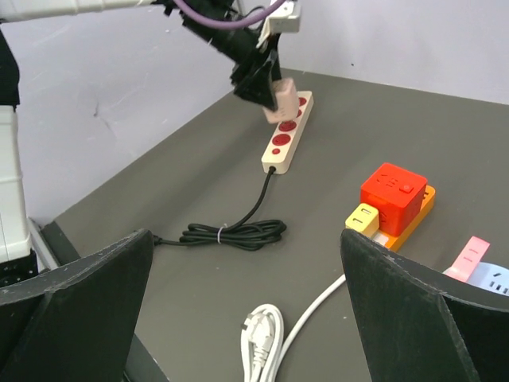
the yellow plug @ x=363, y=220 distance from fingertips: 26.5 cm
